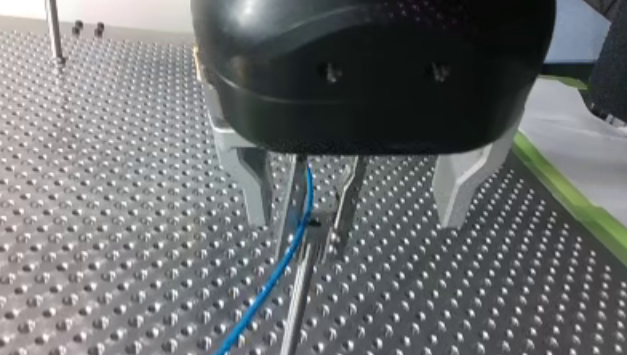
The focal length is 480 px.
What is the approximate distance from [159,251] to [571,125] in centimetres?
63.7

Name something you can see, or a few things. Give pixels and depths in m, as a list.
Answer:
- thin upright metal post (295, 322): 0.238 m

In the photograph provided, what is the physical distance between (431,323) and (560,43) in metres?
0.873

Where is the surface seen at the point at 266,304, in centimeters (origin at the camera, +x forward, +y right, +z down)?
(32.7, -3.2, 8.6)

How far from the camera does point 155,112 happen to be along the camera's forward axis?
1.760ft

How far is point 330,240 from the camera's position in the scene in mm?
212

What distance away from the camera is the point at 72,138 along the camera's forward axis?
466 millimetres

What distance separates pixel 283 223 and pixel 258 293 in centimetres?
15.4

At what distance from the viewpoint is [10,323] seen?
0.931ft

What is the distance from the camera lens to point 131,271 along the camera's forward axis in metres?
0.334

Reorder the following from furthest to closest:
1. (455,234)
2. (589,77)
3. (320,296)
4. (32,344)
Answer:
(589,77) → (455,234) → (320,296) → (32,344)

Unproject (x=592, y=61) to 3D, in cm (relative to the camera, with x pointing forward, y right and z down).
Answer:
(95.7, 54.7, -22.7)

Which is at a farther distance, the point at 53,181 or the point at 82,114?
the point at 82,114

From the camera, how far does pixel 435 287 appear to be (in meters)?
0.370

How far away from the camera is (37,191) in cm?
39.3

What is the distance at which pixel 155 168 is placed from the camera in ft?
1.456

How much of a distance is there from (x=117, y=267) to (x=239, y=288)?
8.4 centimetres
